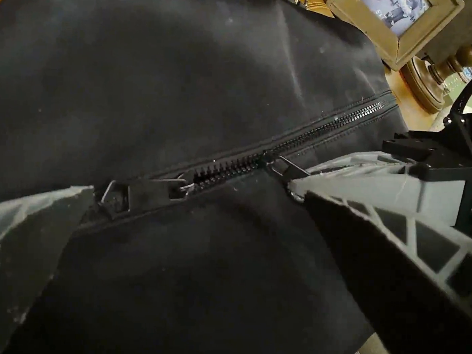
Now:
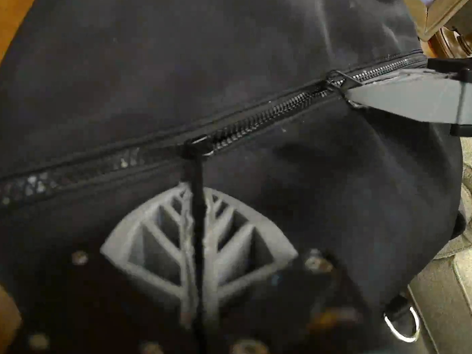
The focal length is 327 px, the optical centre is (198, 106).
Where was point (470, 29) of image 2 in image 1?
[441, 58]
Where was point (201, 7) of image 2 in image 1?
[149, 67]
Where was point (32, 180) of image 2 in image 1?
moved
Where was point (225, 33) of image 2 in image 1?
[174, 93]
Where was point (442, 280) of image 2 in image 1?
hidden
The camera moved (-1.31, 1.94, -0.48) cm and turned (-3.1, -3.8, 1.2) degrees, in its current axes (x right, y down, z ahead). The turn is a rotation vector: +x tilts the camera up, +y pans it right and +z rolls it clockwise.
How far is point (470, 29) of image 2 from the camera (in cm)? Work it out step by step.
In image 1: (441, 58)
Lens distortion: too large to triangulate
Depth ≈ 88.1 cm
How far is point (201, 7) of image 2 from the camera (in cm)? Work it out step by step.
In image 1: (149, 67)
Lens distortion: small
Corrected for the turn = (149, 67) rotated by (3.1, 3.8, -1.2) degrees = (170, 50)
Disparity in y = 50 - 7 = 43 px
Pixels from centre = 50 - 106 = -56 px
Depth = (focal length · move down - pixels from centre · move ahead) / disparity = (327 · 1.94 - (-56) · (-0.48)) / 43 = (634.38 - 26.88) / 43 = 607.5 / 43 = 14.1 cm
